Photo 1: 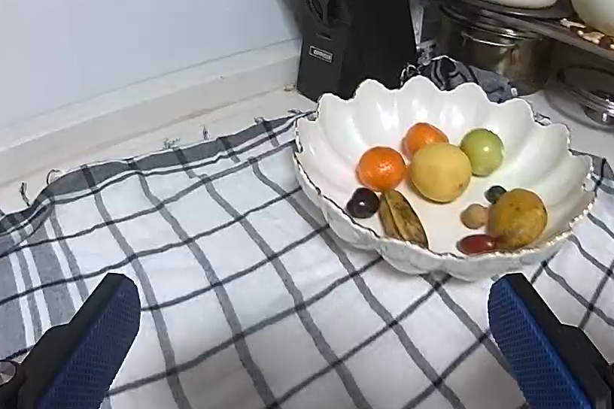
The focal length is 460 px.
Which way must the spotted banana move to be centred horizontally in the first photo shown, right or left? left
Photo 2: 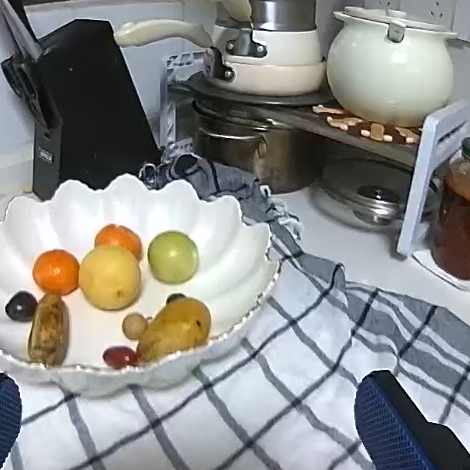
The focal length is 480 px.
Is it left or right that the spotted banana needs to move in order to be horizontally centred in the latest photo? right
